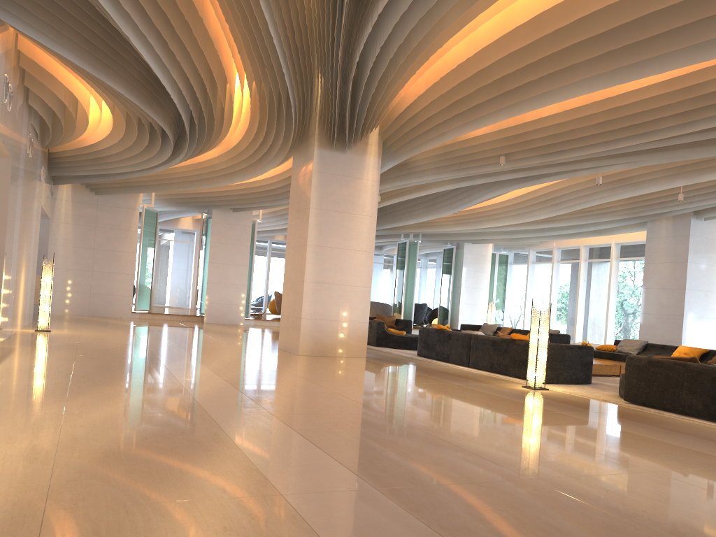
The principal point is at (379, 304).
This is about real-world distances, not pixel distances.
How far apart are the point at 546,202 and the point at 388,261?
1561 centimetres

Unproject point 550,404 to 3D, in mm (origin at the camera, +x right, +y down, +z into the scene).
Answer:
(1887, 1104, 6835)

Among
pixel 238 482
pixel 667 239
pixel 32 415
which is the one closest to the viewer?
pixel 238 482

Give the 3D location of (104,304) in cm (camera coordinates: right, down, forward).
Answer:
(-807, 1, 1820)

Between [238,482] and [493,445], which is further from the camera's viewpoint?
[493,445]

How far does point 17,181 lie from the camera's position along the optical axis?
9439 mm

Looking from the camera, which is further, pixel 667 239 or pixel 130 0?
pixel 667 239

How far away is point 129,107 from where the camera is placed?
10100 millimetres

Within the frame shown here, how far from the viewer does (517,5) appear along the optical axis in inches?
252

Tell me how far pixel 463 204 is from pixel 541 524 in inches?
521

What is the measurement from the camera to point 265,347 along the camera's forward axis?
1151 cm

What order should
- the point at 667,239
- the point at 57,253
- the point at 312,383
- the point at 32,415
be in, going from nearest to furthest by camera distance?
the point at 32,415
the point at 312,383
the point at 667,239
the point at 57,253

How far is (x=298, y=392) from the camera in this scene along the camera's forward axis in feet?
20.6

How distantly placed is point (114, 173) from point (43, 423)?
451 inches

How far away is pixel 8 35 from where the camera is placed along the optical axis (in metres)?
7.46

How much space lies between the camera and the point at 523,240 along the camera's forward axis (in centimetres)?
2108

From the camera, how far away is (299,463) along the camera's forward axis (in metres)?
3.57

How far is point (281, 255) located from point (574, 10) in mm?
22888

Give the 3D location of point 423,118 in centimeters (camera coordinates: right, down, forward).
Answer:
(66, -277, 926)

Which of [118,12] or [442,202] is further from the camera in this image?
[442,202]

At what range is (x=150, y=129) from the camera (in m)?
12.7

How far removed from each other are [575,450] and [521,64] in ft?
14.8

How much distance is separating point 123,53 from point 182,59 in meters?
0.88
